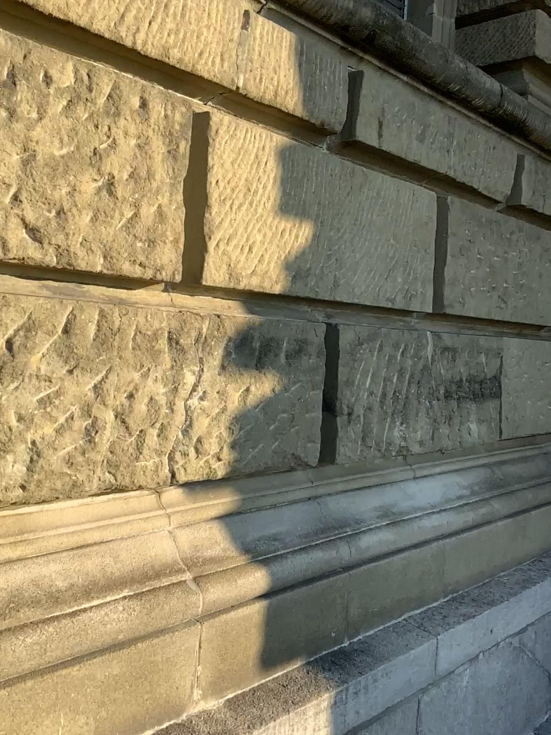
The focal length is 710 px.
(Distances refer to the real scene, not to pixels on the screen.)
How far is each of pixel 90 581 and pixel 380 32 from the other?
5.92 ft

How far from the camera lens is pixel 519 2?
10.8ft

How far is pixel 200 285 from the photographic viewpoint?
6.04 feet

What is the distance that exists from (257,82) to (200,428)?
923 millimetres

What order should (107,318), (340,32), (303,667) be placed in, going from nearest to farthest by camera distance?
(107,318), (303,667), (340,32)

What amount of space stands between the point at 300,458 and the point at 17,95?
4.06 feet

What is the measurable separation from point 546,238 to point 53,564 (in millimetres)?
2573

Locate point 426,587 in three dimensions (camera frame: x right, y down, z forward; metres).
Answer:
(0.53, 0.78, 2.52)

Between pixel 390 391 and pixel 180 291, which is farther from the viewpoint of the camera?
pixel 390 391

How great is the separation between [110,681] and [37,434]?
56cm

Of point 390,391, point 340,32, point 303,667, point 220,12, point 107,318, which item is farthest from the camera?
point 390,391

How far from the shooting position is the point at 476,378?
2840mm

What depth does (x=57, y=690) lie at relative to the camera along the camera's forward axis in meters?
1.46

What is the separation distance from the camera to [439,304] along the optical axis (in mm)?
2661

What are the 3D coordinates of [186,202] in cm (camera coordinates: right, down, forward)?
(-23, -43, 180)

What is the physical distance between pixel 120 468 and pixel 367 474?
104 cm

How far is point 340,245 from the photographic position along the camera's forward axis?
2165 millimetres

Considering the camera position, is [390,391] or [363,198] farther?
[390,391]

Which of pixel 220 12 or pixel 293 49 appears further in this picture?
pixel 293 49

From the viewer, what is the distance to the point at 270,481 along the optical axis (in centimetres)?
212

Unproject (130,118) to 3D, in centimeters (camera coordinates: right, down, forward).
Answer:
(-32, -56, 157)

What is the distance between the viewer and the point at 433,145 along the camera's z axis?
2.47 meters

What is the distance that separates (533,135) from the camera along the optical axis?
302 cm
